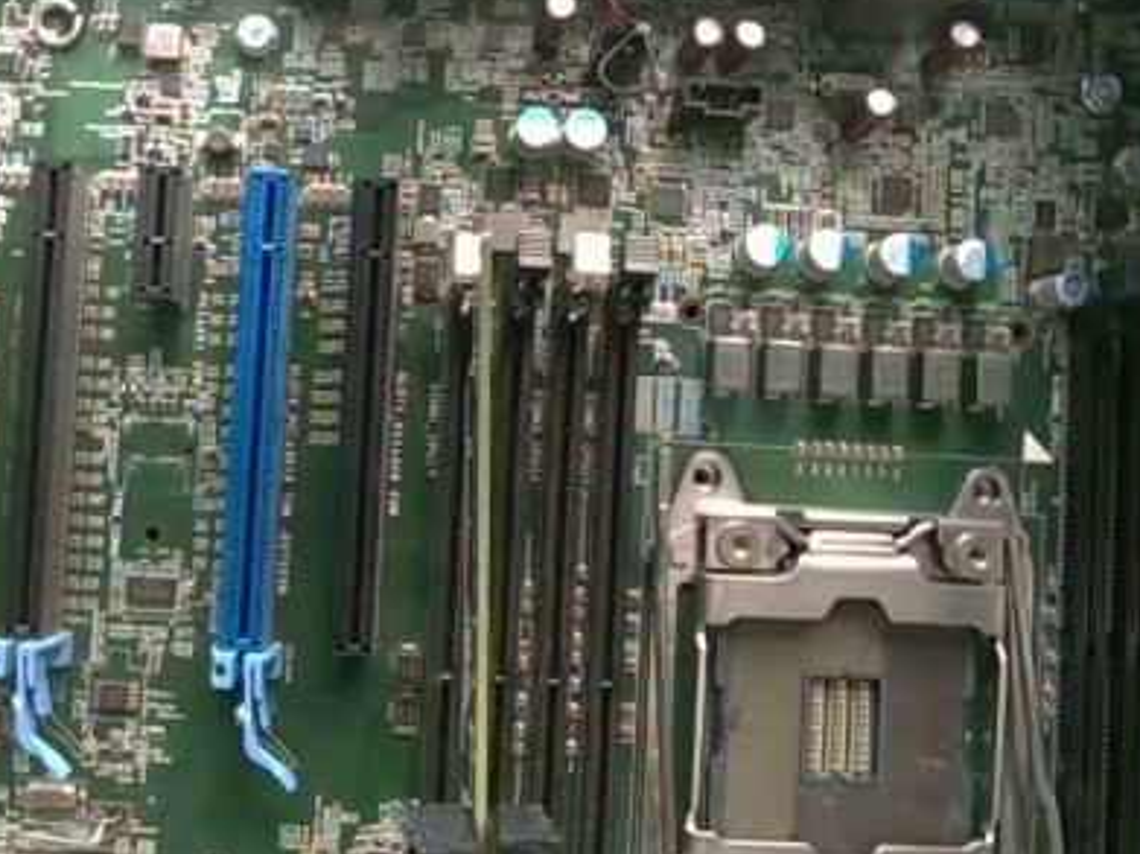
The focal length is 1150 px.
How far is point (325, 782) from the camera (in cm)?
22.4
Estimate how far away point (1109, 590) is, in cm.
22.7
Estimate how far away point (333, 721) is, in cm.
22.4
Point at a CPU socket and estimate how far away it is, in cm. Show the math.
Pixel: (849, 706)
Edges: (647, 711), (1040, 738)
Size in pixels = sqrt((1040 - 647)**2 + (738 - 711)**2) = 394 px
Real size ~ 7.8 cm
Depth = focal length * real size / size in pixels = 1150 * 7.8 / 394 = 22.8 cm
